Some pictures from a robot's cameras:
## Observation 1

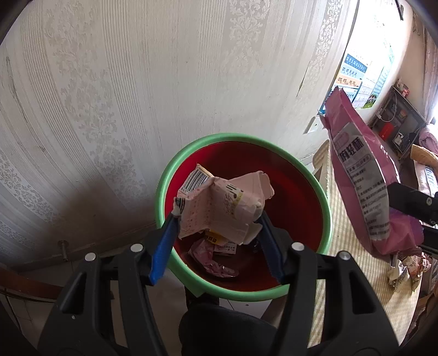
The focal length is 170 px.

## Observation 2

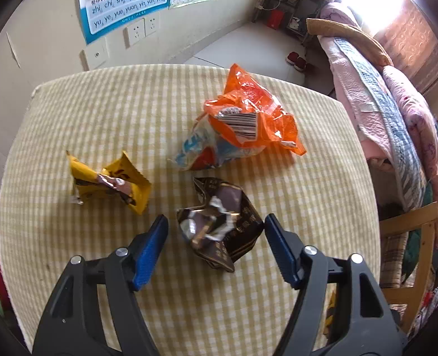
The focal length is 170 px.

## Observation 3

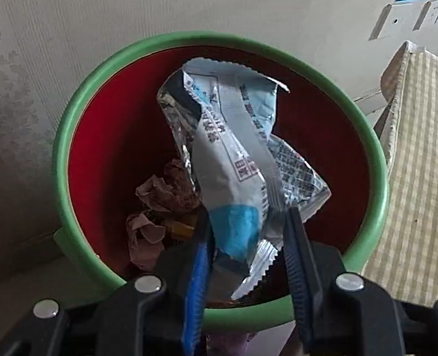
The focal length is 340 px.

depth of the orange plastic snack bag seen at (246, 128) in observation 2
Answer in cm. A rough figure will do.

10 centimeters

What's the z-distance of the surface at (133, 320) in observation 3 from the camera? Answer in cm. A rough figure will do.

7 centimeters

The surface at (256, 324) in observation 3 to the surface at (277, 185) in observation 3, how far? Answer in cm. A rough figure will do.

11 centimeters

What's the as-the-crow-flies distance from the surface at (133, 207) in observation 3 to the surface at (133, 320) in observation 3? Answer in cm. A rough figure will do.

31 centimeters

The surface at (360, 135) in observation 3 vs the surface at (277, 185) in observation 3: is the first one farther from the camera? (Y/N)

Y

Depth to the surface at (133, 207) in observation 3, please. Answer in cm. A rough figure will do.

37 centimeters

